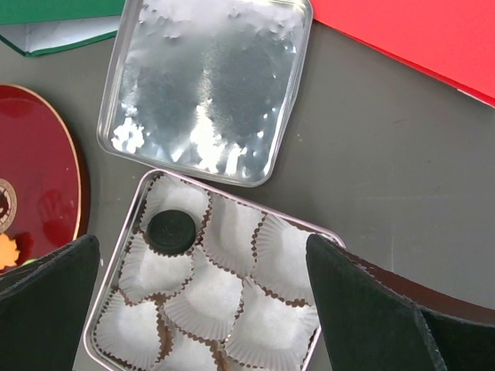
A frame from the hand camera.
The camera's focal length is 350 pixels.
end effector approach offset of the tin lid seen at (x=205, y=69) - 9.1 in
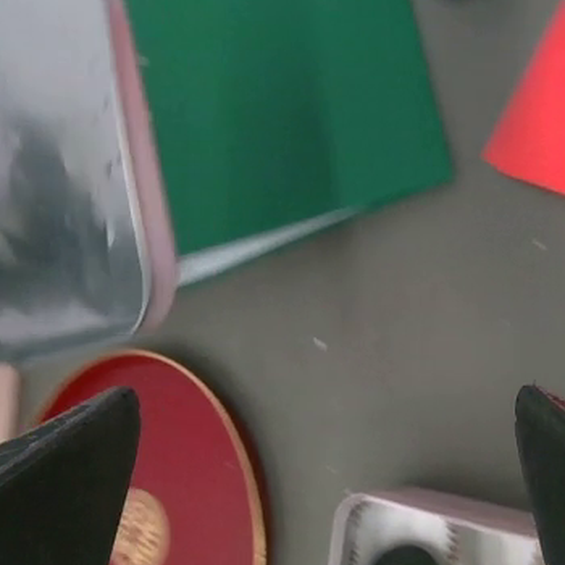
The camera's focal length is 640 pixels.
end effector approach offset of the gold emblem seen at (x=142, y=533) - 4.6 in
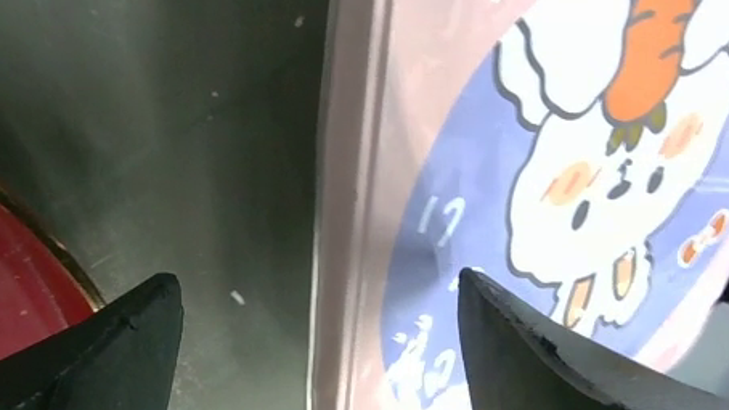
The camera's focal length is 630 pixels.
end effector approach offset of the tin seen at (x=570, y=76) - 1.5 in
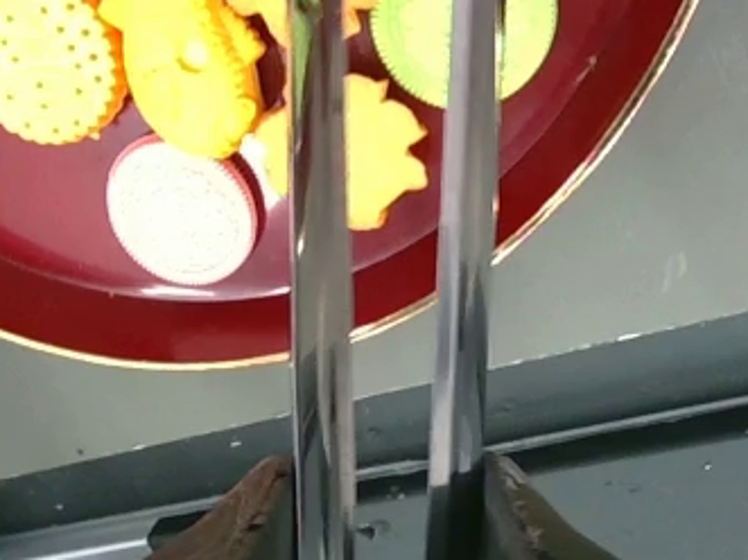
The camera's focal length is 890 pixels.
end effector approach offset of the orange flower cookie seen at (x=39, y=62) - 5.0 in
